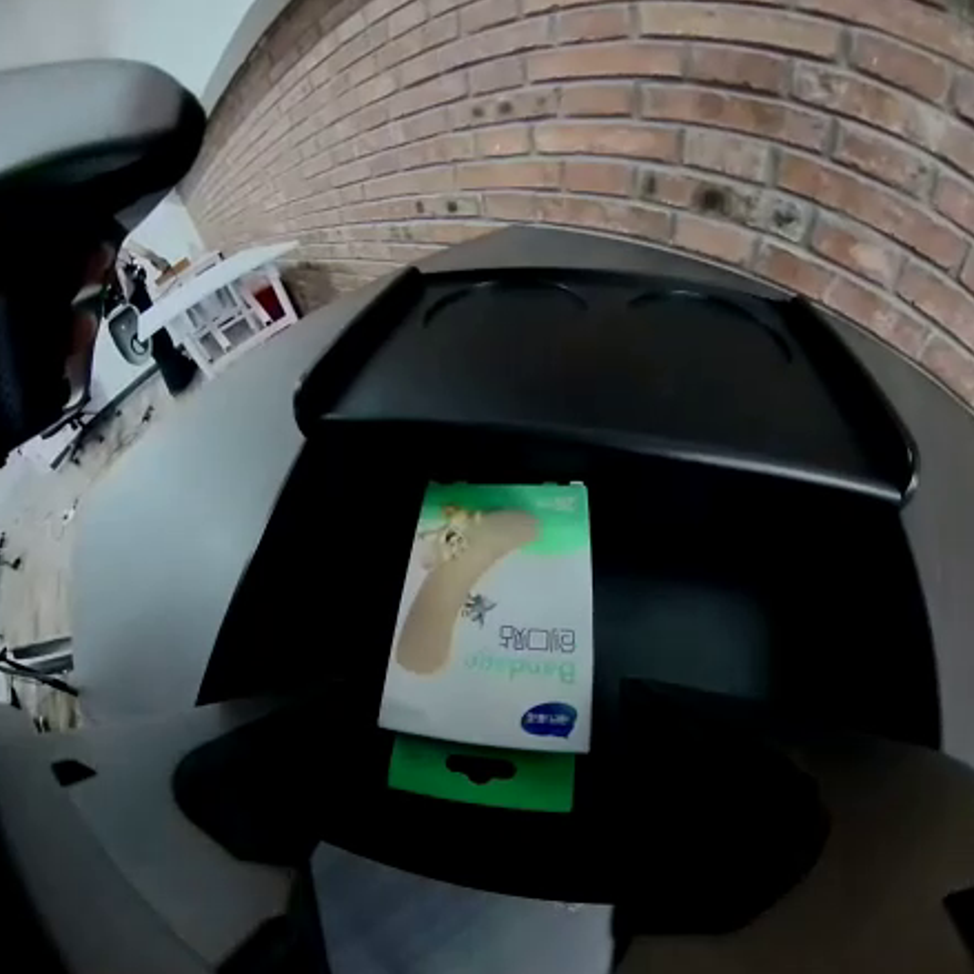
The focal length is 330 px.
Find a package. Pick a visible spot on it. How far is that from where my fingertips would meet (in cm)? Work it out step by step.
Where the fingertips would meet: at (464, 672), depth ≈ 10.7 cm
Package: at (493, 640), depth ≈ 8.4 cm
Ahead = object depth - fingertip depth = 8.4 - 10.7 = -2.3 cm
Right of the fingertips ≈ 0.9 cm
Down from the fingertips ≈ -2.0 cm
Distance = √(ahead² + right² + down²) = √((-2.3)² + 0.9² + (-2.0)²) = 3.2 cm
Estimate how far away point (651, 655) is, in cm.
12.8
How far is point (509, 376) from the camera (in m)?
0.12
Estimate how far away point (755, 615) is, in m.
0.13
